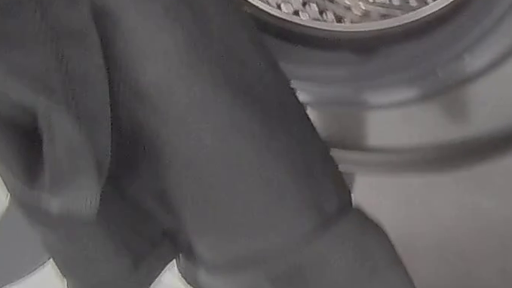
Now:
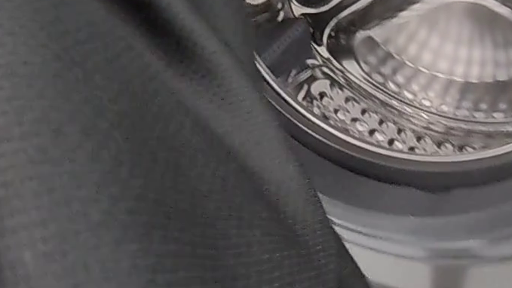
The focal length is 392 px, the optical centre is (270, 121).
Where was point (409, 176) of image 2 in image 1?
[342, 42]
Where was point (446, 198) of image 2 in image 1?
[371, 56]
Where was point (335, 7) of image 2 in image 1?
out of view
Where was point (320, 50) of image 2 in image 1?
out of view
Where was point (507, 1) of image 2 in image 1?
out of view
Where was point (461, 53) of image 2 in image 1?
out of view
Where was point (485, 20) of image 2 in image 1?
out of view
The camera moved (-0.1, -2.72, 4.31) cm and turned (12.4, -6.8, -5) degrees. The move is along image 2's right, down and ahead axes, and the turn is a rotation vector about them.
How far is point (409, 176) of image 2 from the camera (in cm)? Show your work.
Same point in image 1: (342, 42)
Lens distortion: small
Corrected for the turn = (342, 42) rotated by (-12.4, 6.8, 5) degrees = (393, 135)
Shift in y = 135 - 176 = -41 px
Pixels from centre = 135 - 121 = 14 px
Depth = (focal length * move down - pixels from centre * move ahead) / shift = (392 * (-2.72) - 14 * 4.31) / (-41) = (-1066.24 - 60.34) / (-41) = -1126.58 / (-41) = 27.5 cm
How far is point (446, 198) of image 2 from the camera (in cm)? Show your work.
Same point in image 1: (371, 56)
Lens distortion: too large to triangulate
Depth ~ 22.7 cm
